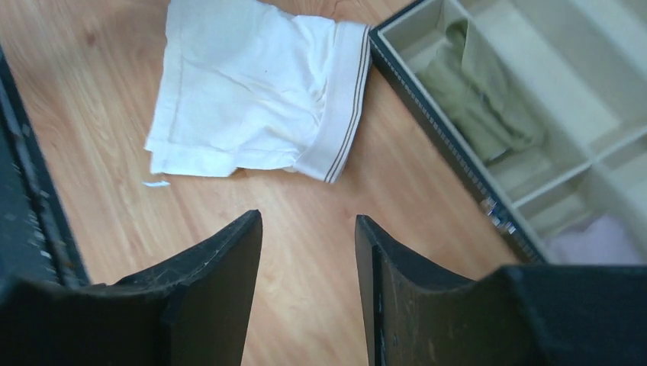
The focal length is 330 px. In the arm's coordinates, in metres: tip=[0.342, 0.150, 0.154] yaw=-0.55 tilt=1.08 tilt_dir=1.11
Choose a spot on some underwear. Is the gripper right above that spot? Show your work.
Underwear: pixel (262, 94)
Where the gripper would land: (340, 232)
Error right in the picture ≈ -0.076 m
Error up in the picture ≈ 0.136 m
Picture right, in the arm's axes = (cos(yaw), sin(yaw)) = (cos(-0.55), sin(-0.55)) = (0.853, -0.523)
Picture up, in the arm's axes = (-sin(yaw), cos(yaw)) = (0.523, 0.853)
Move = error right · picture right + error up · picture up = -0.076 · (0.853, -0.523) + 0.136 · (0.523, 0.853) = (0.006, 0.156) m
New position = tip + move = (0.342, 0.150) + (0.006, 0.156) = (0.348, 0.306) m
Length of the move = √(0.006² + 0.156²) = 0.156 m
Lined up (within 0.02 m)? 0.156 ≥ 0.02, so no
